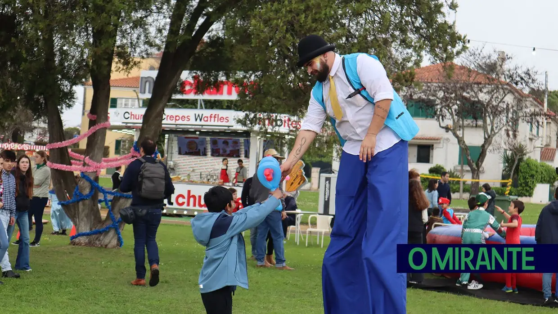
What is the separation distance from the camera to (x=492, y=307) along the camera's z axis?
912cm

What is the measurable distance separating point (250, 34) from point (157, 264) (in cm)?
393

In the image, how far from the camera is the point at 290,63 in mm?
11172

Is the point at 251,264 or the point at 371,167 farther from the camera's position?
the point at 251,264

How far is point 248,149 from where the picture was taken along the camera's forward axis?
31.5 meters

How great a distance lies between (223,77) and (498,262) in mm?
10258

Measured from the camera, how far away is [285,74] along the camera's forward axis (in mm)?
11141

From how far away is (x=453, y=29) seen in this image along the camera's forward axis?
12.0m

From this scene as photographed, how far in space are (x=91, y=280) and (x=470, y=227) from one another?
5.58 meters

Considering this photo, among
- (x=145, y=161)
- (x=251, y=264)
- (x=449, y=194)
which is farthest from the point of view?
(x=449, y=194)

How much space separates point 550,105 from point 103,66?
2576 inches

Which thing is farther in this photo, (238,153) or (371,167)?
(238,153)

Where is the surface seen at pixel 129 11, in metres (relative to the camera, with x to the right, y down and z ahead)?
(-2.25, -2.20, 10.61)

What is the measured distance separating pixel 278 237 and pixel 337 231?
6.73m

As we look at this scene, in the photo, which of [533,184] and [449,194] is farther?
[533,184]

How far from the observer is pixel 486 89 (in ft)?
144

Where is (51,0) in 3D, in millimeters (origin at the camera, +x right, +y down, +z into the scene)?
(-3407, -2344, 10539)

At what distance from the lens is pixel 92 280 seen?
377 inches

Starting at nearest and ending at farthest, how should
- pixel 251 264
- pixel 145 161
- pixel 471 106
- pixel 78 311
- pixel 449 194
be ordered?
pixel 78 311
pixel 145 161
pixel 251 264
pixel 449 194
pixel 471 106

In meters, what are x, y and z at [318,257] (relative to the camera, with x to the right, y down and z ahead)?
(0.81, 2.05, 14.35)

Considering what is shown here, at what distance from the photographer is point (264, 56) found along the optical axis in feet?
35.3

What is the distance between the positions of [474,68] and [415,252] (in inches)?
1557

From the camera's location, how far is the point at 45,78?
39.5 ft
